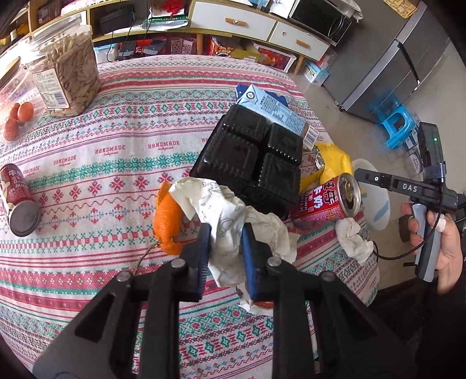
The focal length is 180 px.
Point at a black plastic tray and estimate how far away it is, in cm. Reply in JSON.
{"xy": [250, 156], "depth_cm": 16.6}
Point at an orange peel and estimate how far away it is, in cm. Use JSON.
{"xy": [167, 224], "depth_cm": 14.3}
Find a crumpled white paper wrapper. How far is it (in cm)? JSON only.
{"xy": [229, 218], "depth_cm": 11.2}
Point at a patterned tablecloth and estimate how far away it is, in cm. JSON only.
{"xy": [101, 152], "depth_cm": 17.6}
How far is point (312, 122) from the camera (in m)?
0.33
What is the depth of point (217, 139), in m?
0.17
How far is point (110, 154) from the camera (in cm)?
17.8
